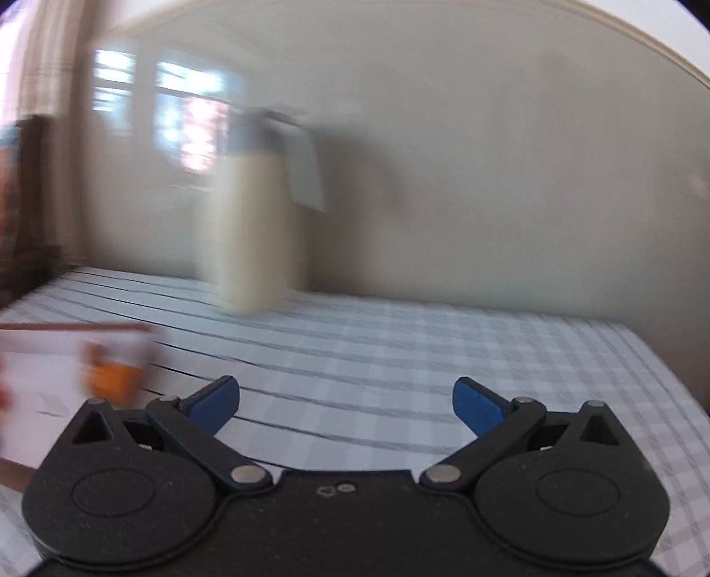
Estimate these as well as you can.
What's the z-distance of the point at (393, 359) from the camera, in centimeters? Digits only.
36.5
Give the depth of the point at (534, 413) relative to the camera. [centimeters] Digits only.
7.7
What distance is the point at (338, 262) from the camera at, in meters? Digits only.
0.524
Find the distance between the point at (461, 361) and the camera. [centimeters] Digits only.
36.5
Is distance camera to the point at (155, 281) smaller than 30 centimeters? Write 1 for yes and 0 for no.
0
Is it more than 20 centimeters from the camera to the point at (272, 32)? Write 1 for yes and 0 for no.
1
